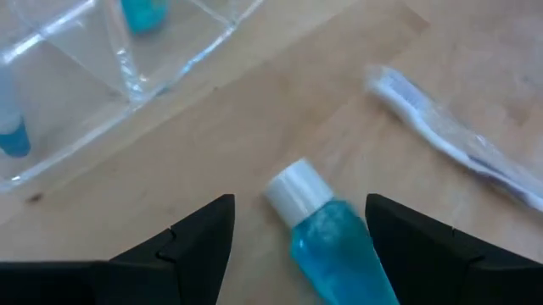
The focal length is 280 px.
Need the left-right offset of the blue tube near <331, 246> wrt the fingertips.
0.011 m to the right
